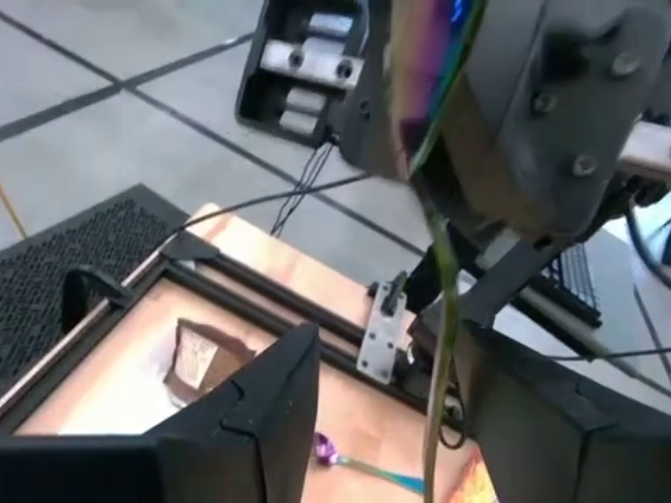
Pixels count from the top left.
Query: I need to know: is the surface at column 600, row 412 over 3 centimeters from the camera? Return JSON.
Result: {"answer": true}
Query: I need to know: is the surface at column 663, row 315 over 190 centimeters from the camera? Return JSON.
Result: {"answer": true}
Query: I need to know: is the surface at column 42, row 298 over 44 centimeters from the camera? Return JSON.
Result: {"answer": true}
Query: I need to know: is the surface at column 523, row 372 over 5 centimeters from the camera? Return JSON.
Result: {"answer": true}
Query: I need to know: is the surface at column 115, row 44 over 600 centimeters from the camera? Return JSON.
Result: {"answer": false}
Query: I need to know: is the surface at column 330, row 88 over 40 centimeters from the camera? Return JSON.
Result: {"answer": false}
